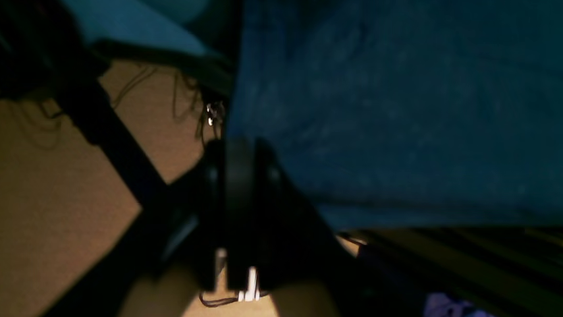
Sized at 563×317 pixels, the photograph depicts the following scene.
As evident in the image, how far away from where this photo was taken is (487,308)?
1.010 ft

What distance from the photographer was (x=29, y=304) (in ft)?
2.631

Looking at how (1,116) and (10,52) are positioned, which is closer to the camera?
(10,52)

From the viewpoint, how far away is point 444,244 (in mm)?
347

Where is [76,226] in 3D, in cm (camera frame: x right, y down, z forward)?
(-51.1, 16.8, 82.6)

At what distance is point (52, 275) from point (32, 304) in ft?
0.295

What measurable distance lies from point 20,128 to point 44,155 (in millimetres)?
75

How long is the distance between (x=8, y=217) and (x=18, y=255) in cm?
9.7

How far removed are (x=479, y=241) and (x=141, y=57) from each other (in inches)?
12.06

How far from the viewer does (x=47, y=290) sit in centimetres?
81.5

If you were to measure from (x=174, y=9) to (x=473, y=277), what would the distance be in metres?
0.313

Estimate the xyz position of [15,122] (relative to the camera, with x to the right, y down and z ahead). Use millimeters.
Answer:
(-601, -84, 748)

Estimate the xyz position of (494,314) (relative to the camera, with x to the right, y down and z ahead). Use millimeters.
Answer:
(172, 128, 302)

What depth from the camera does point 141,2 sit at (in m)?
0.150

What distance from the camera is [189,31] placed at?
16.1cm

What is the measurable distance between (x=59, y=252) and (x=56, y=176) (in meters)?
0.194

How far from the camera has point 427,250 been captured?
36.2 centimetres

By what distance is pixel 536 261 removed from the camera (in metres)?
0.279

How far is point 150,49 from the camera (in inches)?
5.77
